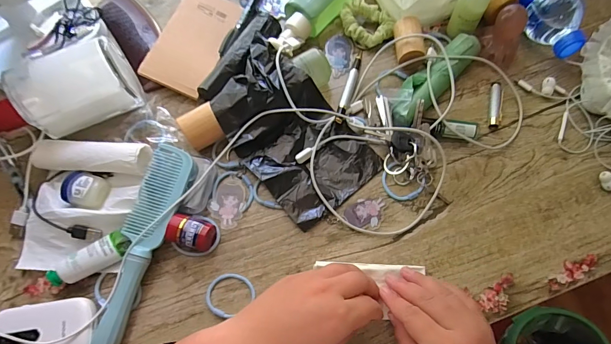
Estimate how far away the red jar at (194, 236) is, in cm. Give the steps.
Opposite edges: (164, 233), (218, 233)
True span ≈ 5.4 cm
Span in the image = 218 - 164 = 54 px
Focal length ≈ 350 px
Distance = focal length × true span / span in the image = 350 × 5.4 / 54 = 35.0 cm
